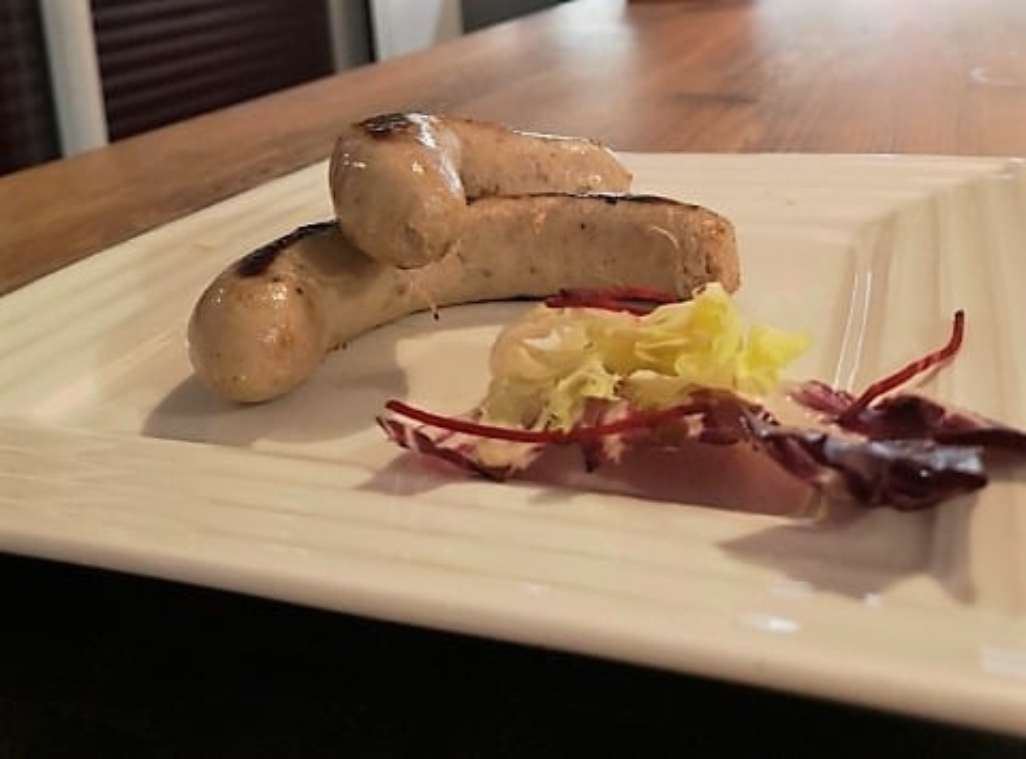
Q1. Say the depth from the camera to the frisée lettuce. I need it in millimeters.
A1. roughly 419 millimetres

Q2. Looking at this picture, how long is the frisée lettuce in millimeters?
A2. roughly 57 millimetres

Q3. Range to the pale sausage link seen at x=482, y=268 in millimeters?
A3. roughly 495 millimetres

